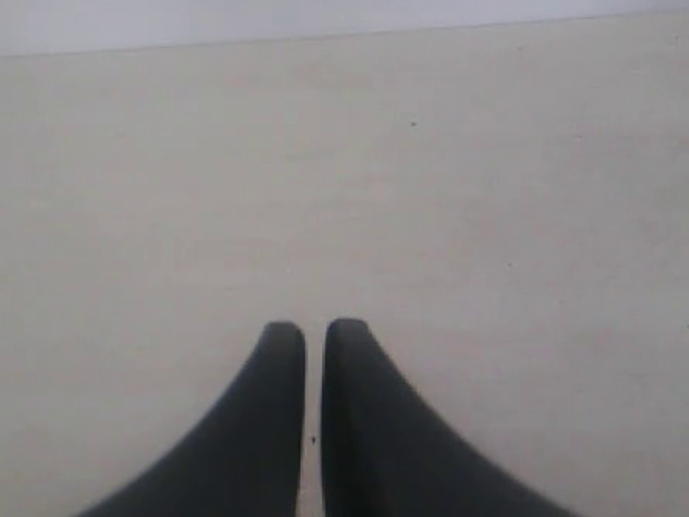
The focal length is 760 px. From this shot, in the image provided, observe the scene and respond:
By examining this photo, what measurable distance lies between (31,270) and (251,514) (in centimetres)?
40.6

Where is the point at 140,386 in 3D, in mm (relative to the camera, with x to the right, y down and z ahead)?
(-95, 59, 357)

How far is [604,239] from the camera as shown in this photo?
414 mm

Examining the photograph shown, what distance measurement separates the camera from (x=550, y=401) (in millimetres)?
332

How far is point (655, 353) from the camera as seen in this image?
13.72 inches

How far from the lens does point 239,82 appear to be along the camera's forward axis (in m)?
0.610

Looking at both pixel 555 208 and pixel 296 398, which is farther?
pixel 555 208

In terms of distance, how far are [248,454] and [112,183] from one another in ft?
1.490

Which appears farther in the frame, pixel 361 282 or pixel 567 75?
pixel 567 75

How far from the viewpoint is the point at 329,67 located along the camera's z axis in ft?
2.032

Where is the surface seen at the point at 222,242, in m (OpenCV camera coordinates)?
(-0.071, -0.009, 0.439)

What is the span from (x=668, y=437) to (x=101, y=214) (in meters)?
0.336

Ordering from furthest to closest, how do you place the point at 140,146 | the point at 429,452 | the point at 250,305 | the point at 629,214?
the point at 140,146
the point at 629,214
the point at 250,305
the point at 429,452

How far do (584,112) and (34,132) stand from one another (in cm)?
40.2

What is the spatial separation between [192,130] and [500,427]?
33.1 centimetres

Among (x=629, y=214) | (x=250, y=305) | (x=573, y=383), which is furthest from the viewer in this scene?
(x=629, y=214)

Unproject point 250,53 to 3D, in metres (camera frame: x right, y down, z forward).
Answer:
(-0.083, -0.180, 0.657)

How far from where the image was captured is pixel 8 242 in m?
0.456

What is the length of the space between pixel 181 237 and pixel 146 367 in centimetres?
10.3

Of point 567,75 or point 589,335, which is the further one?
point 567,75

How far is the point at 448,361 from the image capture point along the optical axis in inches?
13.92

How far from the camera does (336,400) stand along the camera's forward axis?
0.095 meters

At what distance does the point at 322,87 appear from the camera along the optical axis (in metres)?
0.589
